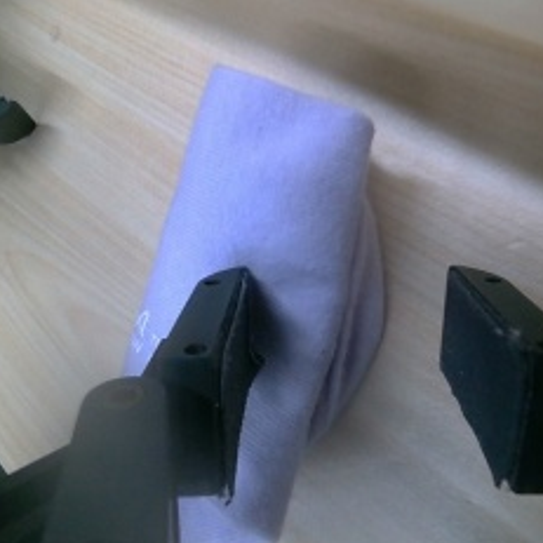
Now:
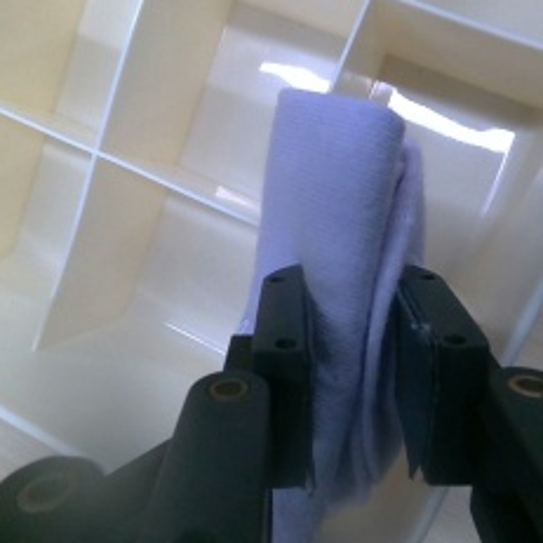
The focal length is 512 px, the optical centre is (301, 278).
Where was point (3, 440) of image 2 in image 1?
hidden
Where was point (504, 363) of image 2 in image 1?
on the gripper
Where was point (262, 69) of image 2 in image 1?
out of view
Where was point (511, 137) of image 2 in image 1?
out of view
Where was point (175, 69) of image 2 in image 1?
out of view
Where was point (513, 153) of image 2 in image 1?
out of view
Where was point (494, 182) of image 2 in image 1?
out of view
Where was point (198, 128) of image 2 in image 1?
out of view
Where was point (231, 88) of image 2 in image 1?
out of view
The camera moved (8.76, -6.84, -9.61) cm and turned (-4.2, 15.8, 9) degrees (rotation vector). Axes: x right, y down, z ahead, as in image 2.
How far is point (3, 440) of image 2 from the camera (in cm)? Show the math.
In image 1: hidden, so can't triangulate
Depth by eye ≈ 22.3 cm
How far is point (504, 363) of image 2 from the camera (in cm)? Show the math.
In image 1: it moves with the camera, so can't triangulate
Depth by eye ≈ 8.8 cm
